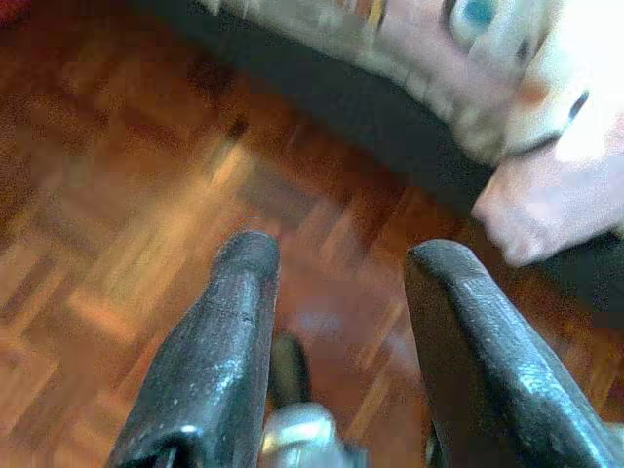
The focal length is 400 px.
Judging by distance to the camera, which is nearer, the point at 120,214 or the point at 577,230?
the point at 577,230

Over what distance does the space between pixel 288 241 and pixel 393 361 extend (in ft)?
0.920

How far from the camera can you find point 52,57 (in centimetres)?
84.7

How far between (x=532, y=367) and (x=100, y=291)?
72.9cm

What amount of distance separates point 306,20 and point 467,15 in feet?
0.640

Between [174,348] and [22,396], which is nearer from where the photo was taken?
[174,348]

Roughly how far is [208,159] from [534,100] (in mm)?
553

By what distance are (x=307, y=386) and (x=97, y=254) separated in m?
0.425

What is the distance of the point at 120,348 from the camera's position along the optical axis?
0.655m

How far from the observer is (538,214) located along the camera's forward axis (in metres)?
0.391

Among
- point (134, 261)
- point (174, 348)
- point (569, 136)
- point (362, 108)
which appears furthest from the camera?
point (134, 261)

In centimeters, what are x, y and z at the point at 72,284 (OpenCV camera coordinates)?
(-40.9, 8.6, 66.6)

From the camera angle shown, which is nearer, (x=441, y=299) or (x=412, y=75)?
(x=441, y=299)

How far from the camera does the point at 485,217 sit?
1.375ft

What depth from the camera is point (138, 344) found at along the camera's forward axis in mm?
657

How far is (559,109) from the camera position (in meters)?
0.309

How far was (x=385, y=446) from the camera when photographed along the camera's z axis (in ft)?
2.182

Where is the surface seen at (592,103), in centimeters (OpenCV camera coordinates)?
(22.0, -10.2, 30.4)

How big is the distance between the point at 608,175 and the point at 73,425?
0.802 m

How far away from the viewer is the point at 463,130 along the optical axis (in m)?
0.436

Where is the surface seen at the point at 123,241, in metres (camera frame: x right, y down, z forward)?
(-0.330, 0.013, 0.683)

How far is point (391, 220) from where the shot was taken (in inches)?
28.47

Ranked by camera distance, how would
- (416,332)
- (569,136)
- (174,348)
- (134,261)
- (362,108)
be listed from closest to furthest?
(174,348) → (416,332) → (569,136) → (362,108) → (134,261)
